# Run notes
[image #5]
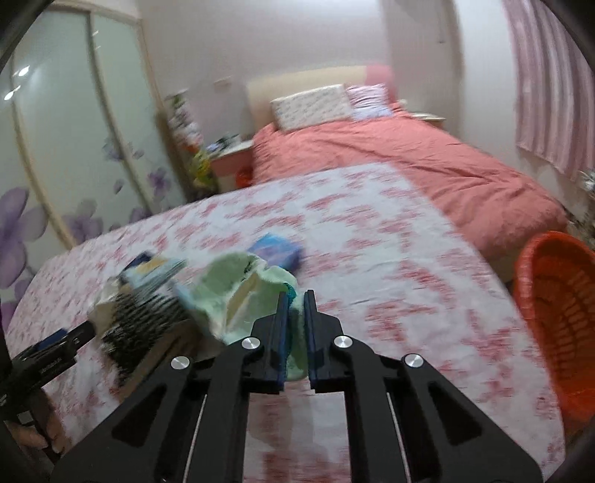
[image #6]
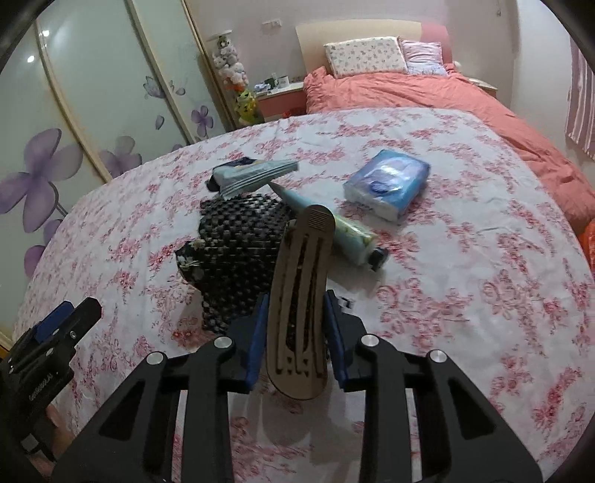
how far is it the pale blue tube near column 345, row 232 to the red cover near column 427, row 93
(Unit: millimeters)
1524 millimetres
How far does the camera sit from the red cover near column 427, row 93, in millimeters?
1051 millimetres
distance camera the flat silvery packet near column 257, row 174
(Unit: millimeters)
152 millimetres
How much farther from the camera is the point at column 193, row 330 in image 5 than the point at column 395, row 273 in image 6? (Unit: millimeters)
27 millimetres
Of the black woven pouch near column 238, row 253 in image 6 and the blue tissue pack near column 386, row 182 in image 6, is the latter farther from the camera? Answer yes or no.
yes
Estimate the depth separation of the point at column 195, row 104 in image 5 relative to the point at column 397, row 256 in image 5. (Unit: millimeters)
1534 millimetres
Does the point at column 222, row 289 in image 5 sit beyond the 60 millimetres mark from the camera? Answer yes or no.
yes
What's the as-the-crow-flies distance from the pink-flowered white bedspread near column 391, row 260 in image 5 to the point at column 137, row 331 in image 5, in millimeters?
246 millimetres
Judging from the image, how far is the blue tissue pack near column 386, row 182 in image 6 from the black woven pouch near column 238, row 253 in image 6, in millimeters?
124 millimetres
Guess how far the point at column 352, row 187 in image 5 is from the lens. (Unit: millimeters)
341 millimetres
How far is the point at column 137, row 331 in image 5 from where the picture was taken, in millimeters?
150 millimetres
